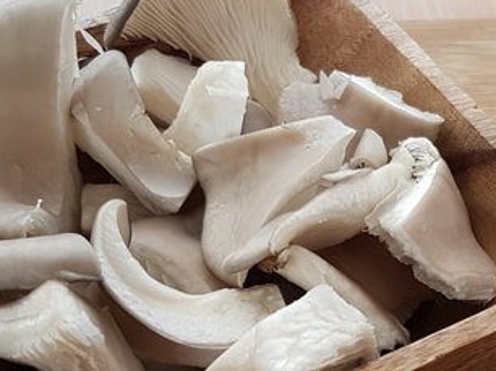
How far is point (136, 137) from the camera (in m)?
0.263
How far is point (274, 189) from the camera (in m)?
0.264
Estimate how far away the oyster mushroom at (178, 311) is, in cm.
24.8
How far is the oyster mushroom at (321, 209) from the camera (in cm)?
25.9
